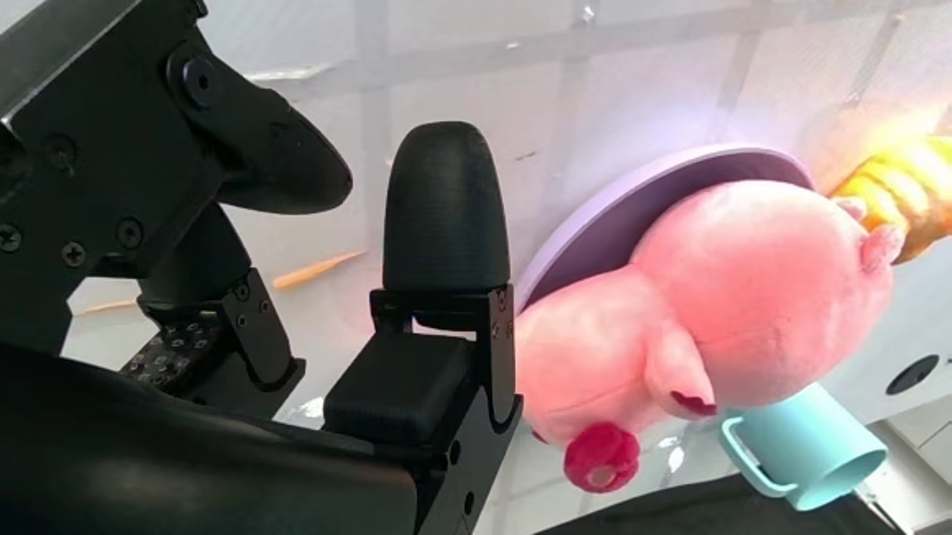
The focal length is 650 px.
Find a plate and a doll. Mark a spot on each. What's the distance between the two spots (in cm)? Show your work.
Plate: at (608, 202), depth ≈ 30.1 cm
Doll: at (724, 319), depth ≈ 28.6 cm
Offset in the image plane ≈ 7.2 cm
Depth offset = 30.1 - 28.6 = 1.5 cm
Total distance = √(offset in the image plane² + depth offset²) = √(7.2² + 1.5²) = 7.4 cm
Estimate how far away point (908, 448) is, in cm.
179.0
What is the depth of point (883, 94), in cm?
34.5
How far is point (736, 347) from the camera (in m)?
0.29
